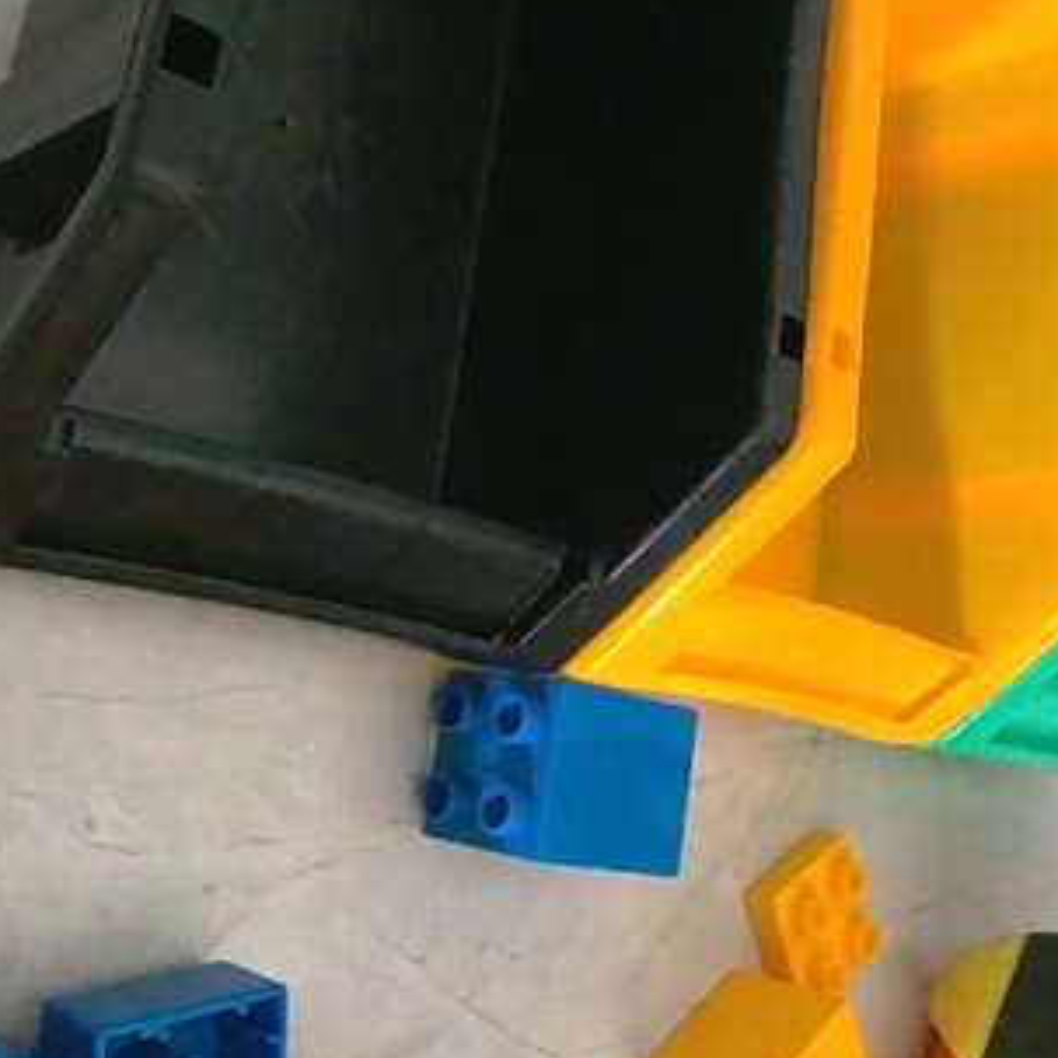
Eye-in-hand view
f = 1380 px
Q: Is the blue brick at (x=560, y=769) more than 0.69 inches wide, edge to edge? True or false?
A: true
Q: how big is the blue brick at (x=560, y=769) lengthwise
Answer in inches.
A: About 1.9 inches.
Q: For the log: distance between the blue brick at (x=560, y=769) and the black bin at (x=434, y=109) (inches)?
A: I'd say 5.1 inches.
